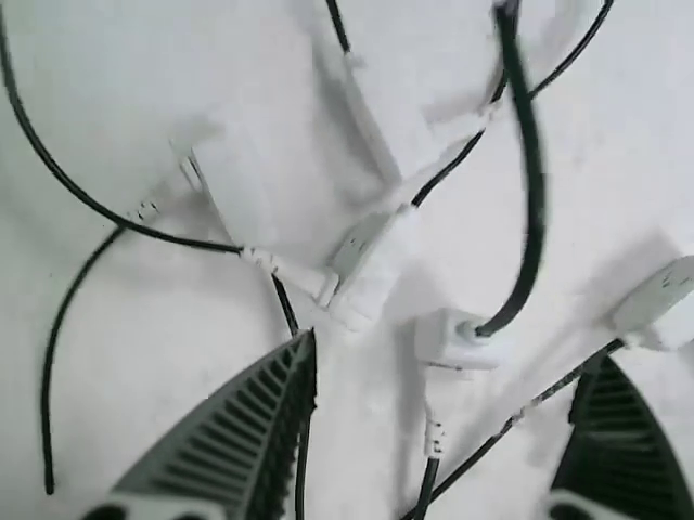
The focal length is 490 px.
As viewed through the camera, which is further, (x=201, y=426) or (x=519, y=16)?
(x=519, y=16)

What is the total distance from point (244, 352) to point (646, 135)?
0.214 meters

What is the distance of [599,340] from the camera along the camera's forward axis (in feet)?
0.768

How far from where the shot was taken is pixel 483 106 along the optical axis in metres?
0.227

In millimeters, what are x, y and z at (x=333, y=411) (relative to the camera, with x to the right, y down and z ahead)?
(-7, 69, 226)

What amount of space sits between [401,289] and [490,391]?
0.064 metres

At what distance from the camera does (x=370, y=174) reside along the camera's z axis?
0.225 m

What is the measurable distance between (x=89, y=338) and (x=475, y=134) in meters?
0.197

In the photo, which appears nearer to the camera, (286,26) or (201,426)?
(201,426)

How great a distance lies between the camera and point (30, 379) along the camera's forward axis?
0.710ft

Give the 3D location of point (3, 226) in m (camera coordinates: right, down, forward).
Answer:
(-0.150, -0.015, 0.214)

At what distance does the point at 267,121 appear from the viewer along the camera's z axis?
0.220 m

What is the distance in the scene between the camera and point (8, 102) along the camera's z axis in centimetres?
21.2

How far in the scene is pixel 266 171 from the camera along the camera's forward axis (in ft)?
0.726

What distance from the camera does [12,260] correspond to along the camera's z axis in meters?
0.215

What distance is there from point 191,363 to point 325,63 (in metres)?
0.148

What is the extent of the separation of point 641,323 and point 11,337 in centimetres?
27.8

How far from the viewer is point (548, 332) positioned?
0.232 m

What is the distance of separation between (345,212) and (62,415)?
15.5 cm

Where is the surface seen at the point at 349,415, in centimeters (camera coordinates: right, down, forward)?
(0.1, 7.1, 22.6)

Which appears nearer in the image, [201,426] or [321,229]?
[201,426]
